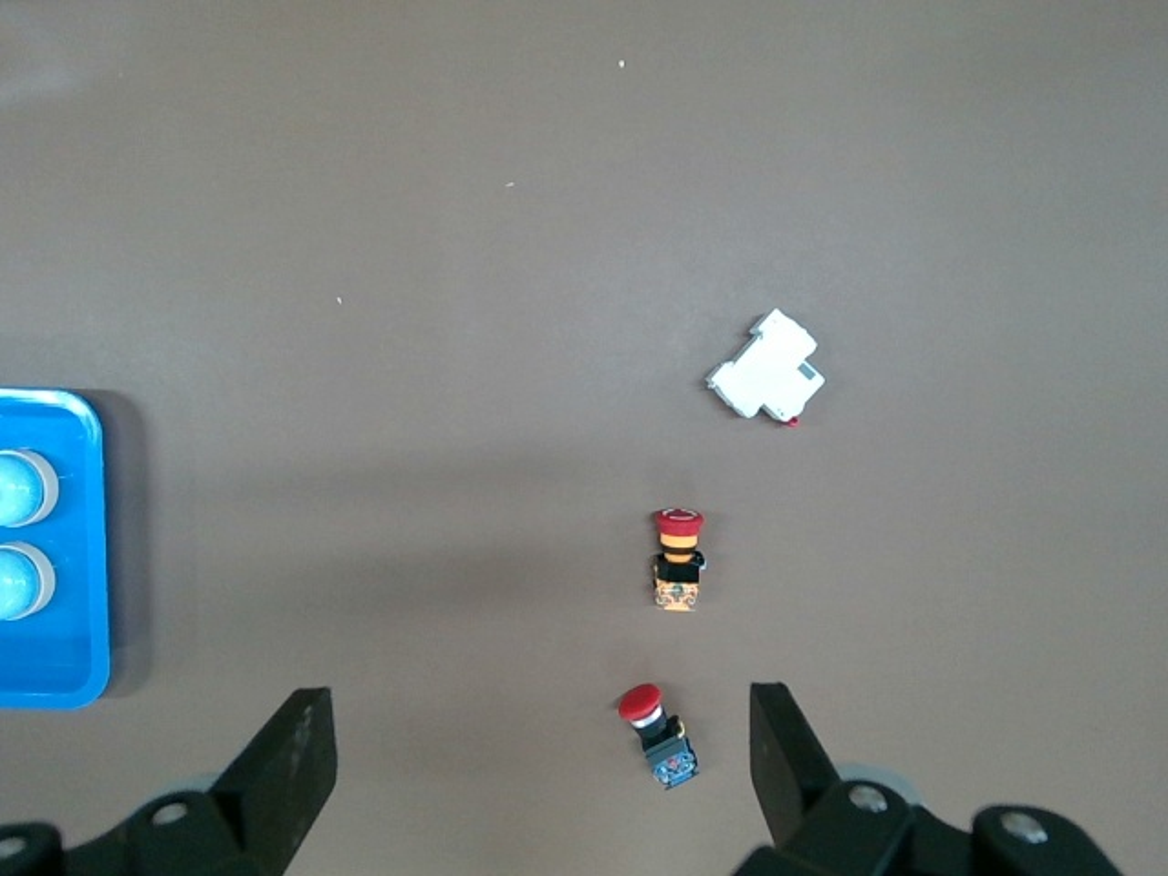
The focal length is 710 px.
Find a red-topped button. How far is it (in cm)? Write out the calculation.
Pixel: (643, 701)
Endpoints: (624, 719), (656, 686)
Size in pixels = √((656 − 624)² + (719 − 686)²) = 46 px
Actual size ≈ 3.7 cm
Depth = focal length × actual size ÷ size in pixels = 710 × 3.7 ÷ 46 = 57.1 cm
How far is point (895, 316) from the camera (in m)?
0.57
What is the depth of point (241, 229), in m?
0.57
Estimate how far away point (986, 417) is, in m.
0.57
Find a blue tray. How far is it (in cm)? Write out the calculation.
Pixel: (55, 652)
Endpoints: (55, 391), (55, 709)
Size in pixels = 709 − 391 = 318 px
Actual size ≈ 26.3 cm
Depth = focal length × actual size ÷ size in pixels = 710 × 26.3 ÷ 318 = 58.7 cm
